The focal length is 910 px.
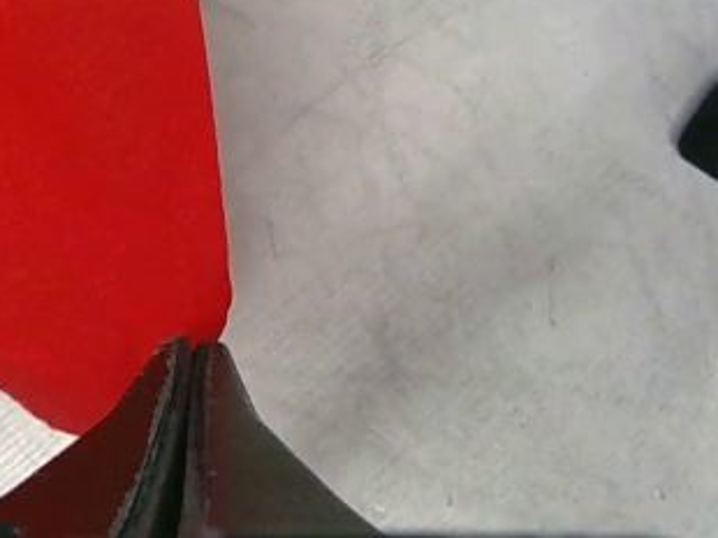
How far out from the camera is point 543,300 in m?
0.329

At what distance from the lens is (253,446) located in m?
0.097

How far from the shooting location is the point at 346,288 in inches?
12.67

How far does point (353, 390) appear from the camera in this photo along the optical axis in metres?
0.320

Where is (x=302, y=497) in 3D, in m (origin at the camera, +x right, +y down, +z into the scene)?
(-0.005, 0.021, 0.084)

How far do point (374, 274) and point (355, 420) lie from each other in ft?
0.167

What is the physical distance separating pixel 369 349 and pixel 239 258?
0.181ft

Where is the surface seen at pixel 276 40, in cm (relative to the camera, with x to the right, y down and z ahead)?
(-3.0, -8.1, 32.3)

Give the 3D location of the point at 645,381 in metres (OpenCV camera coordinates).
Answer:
(0.097, 0.039, 0.331)

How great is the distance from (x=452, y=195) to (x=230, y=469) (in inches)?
9.68

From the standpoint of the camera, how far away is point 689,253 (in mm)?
335

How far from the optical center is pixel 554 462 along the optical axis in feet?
1.071

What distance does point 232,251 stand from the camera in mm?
318

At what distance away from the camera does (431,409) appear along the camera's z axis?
0.323 m

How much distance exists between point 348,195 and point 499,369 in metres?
0.080

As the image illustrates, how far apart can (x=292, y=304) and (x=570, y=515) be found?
0.392 ft

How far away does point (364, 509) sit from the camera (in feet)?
1.046

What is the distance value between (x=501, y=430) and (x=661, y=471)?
2.22 inches
